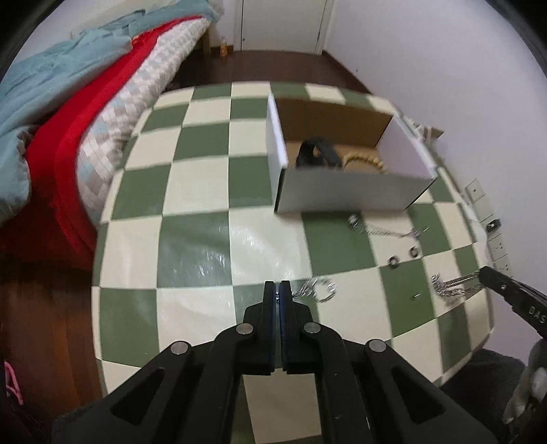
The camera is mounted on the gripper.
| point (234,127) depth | 28.0 cm. |
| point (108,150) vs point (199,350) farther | Point (108,150). |
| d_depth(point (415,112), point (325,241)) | 63.1 cm. |
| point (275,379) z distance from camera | 15.2 cm. |
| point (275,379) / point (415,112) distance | 132.4 cm. |
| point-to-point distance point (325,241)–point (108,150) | 36.1 cm. |
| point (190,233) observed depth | 20.3 cm. |
